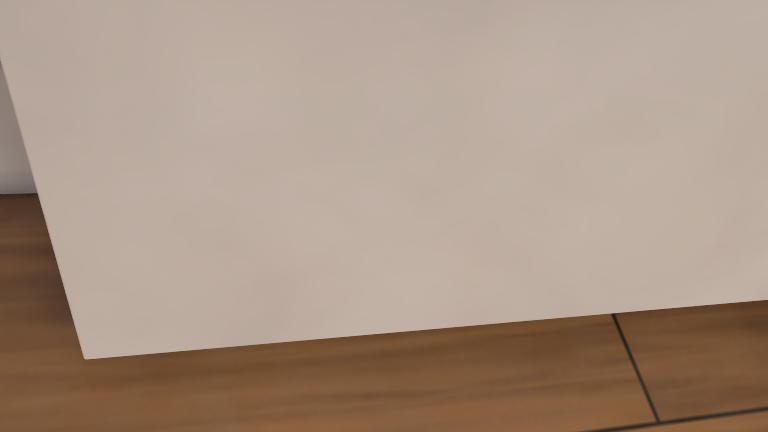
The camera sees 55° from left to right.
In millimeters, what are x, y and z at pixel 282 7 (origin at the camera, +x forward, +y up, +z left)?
(366, 104, 51)

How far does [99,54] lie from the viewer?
36.7cm

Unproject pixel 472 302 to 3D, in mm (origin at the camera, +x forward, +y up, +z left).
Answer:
(665, -78, -80)

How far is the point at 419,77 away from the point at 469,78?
3.1 cm

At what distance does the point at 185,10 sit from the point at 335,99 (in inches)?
4.01

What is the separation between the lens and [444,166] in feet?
1.62

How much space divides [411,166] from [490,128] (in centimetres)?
5.8

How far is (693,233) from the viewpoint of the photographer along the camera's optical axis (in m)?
0.64

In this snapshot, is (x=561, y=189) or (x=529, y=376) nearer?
(x=561, y=189)

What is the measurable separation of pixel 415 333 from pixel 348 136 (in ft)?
1.12

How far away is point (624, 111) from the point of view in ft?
1.59

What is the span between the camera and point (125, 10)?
1.147 ft

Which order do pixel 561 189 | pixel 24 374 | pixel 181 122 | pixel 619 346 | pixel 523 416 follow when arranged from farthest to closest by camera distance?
pixel 619 346
pixel 523 416
pixel 24 374
pixel 561 189
pixel 181 122

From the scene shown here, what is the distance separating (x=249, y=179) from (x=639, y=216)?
0.32 meters

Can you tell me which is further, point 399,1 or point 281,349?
point 281,349

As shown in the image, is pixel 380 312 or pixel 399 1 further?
pixel 380 312

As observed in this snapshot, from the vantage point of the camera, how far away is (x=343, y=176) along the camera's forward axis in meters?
0.48

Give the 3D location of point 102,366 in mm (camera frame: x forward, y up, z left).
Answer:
(663, -136, 254)

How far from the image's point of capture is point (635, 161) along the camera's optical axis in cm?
53.5

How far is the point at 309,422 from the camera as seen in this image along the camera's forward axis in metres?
0.67

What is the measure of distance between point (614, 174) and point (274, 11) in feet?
0.97

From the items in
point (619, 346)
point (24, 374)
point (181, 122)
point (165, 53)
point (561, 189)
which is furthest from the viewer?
point (619, 346)

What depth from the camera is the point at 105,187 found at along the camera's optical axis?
1.465ft
